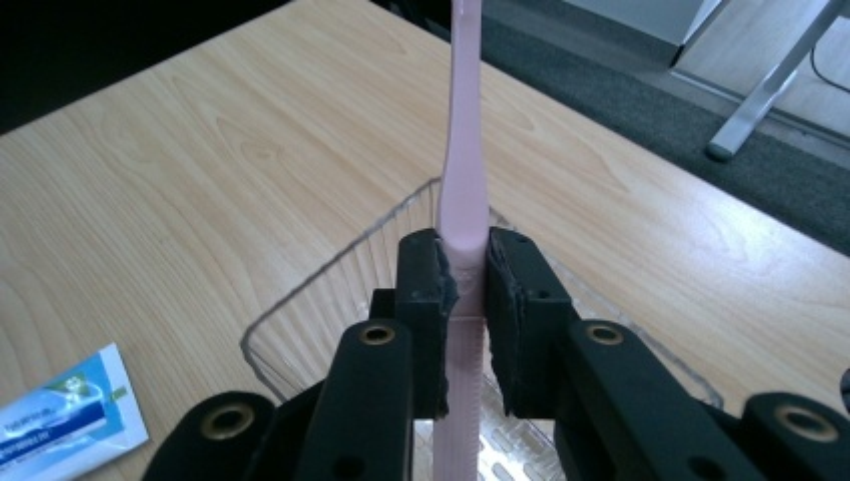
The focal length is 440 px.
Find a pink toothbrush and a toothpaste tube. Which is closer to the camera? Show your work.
Pink toothbrush: at (464, 207), depth ≈ 9.8 cm
Toothpaste tube: at (73, 425), depth ≈ 20.6 cm
Comparison: 9.8 < 20.6
Closer to the camera: pink toothbrush
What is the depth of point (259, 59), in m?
0.390
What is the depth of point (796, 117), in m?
1.239
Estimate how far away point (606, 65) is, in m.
1.375
